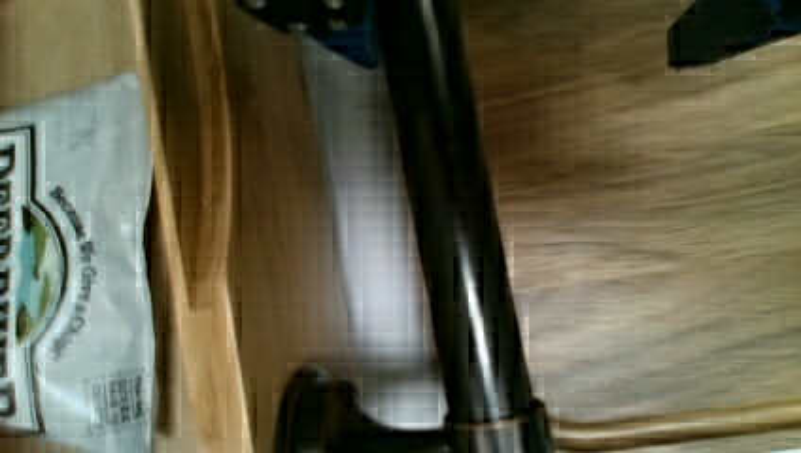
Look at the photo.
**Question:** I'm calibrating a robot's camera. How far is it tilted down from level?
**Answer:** 80°.

